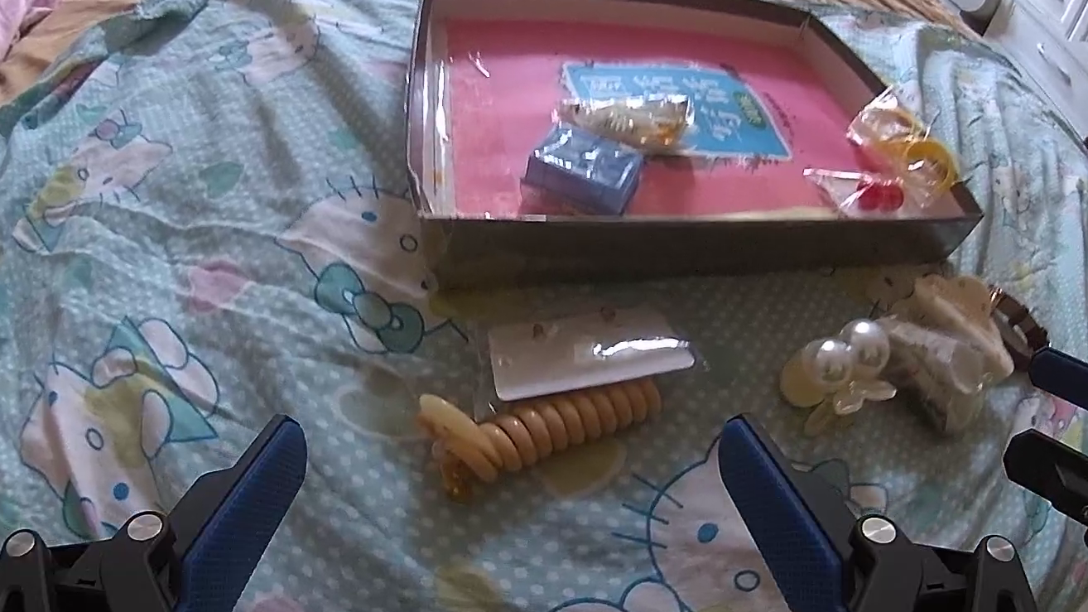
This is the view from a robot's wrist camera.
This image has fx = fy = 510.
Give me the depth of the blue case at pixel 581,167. Roughly 19.3 cm
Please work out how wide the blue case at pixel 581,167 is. Roughly 4.3 cm
